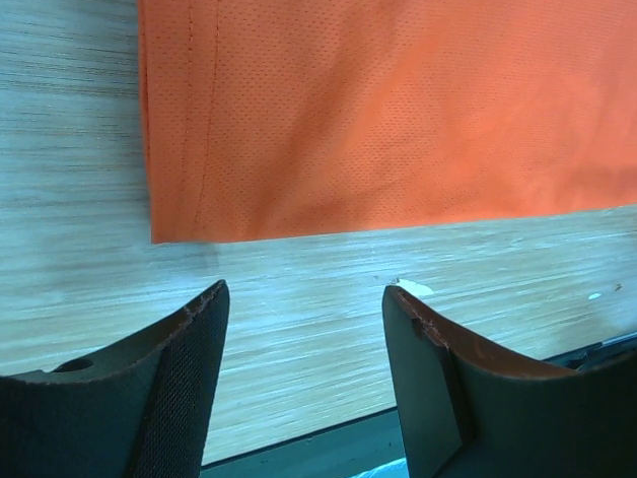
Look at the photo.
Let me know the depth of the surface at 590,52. Around 6.5 in.
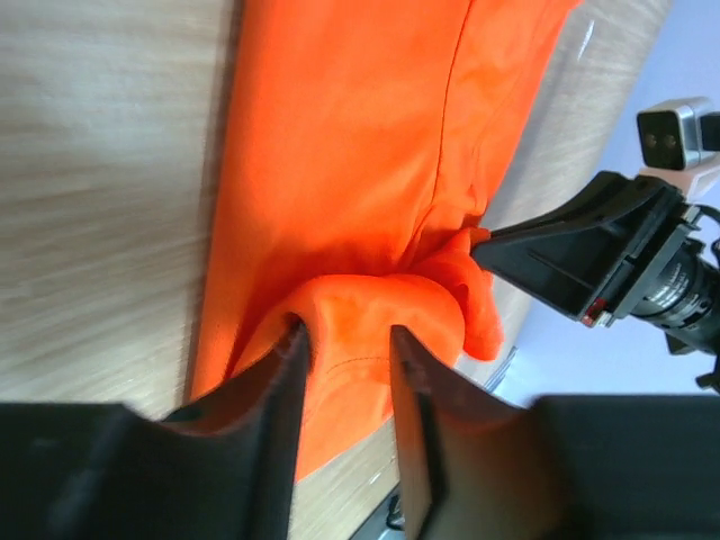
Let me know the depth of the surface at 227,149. Around 4.9 in.
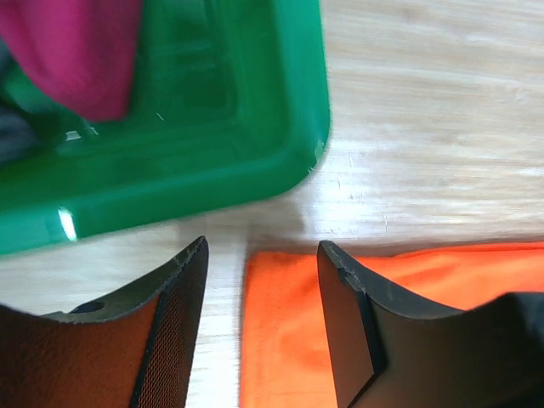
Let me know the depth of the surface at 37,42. Around 3.5 in.
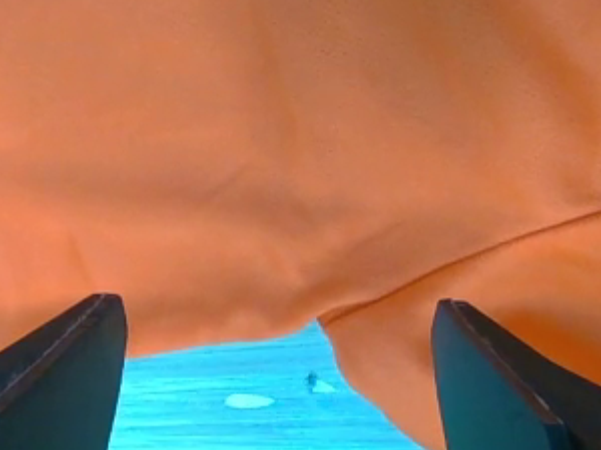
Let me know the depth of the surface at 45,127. Around 9.2 in.
